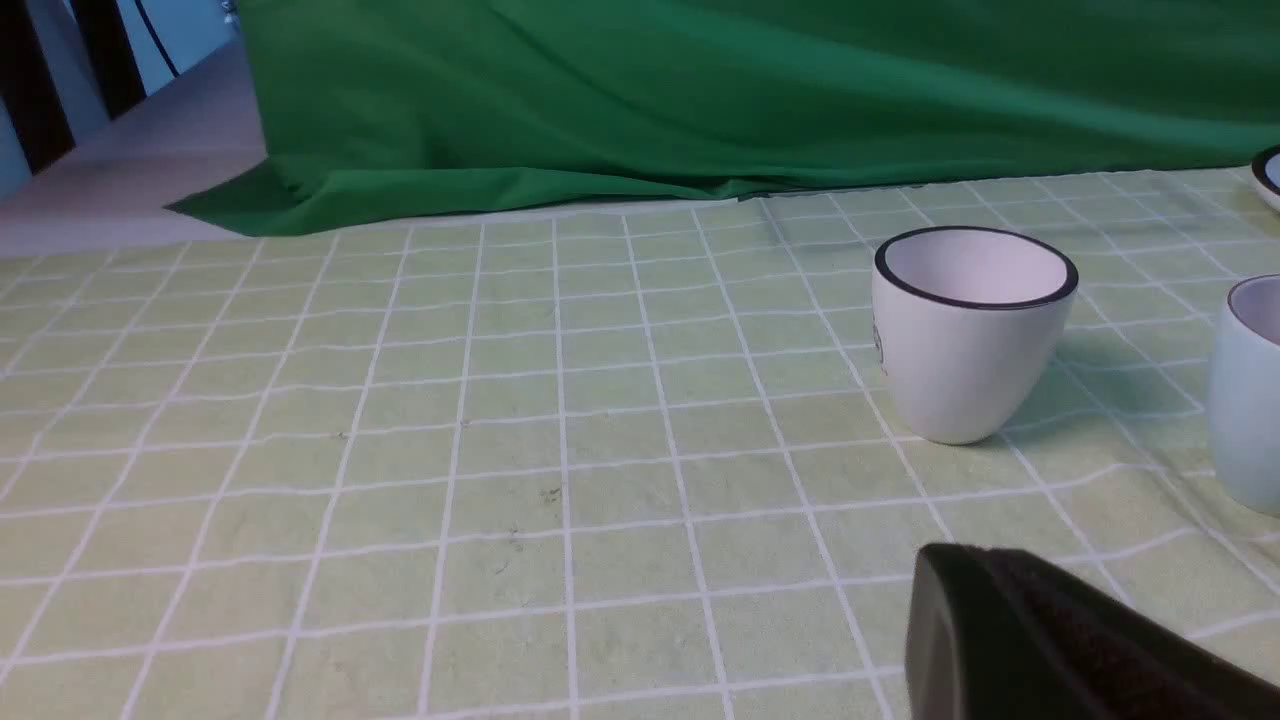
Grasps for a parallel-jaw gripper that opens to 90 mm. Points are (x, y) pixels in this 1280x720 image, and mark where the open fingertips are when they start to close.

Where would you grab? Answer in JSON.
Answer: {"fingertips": [[851, 313], [1081, 346]]}

